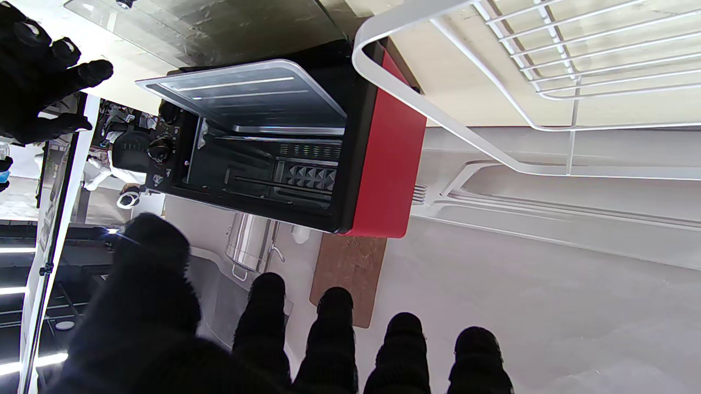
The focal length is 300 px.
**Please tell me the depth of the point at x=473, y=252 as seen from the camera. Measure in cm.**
about 48.8 cm

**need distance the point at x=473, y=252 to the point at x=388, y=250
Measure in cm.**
about 15.3 cm

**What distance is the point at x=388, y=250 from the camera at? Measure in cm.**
about 57.5 cm

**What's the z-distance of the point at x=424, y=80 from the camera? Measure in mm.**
about 353 mm

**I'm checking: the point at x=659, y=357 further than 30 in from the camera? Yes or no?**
no

